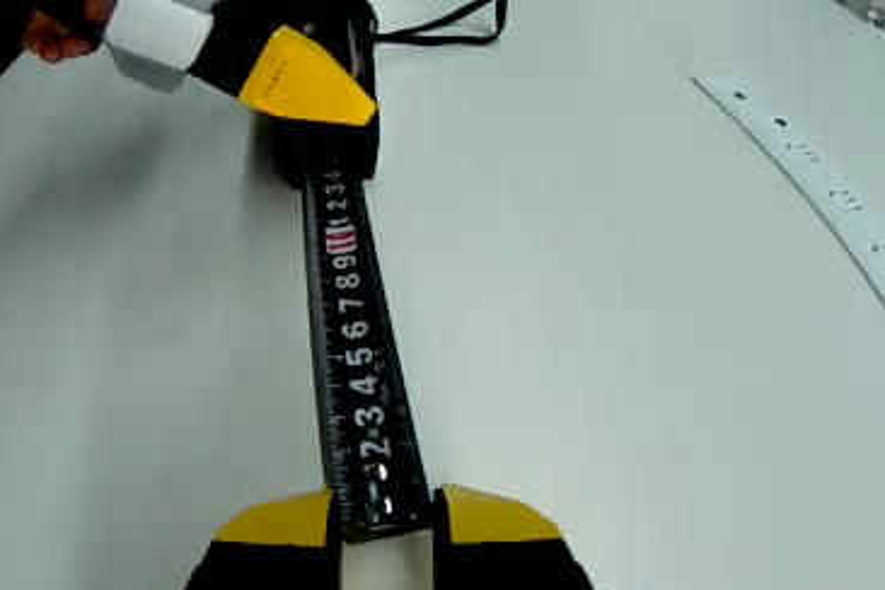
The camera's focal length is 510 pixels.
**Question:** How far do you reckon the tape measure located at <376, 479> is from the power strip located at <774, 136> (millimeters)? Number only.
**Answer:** 297

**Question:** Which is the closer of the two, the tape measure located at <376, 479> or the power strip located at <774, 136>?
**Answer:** tape measure

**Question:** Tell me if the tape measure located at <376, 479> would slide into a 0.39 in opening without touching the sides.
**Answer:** no

